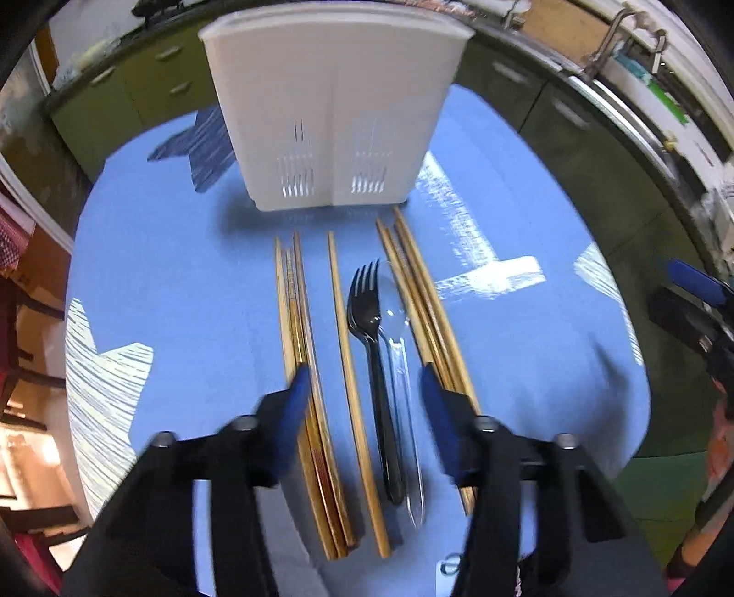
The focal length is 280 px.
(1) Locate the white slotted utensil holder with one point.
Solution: (330, 115)
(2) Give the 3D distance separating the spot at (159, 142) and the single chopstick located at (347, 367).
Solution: 14.4 inches
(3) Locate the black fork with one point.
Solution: (367, 331)
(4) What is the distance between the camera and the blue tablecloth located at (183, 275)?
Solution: 7.6 inches
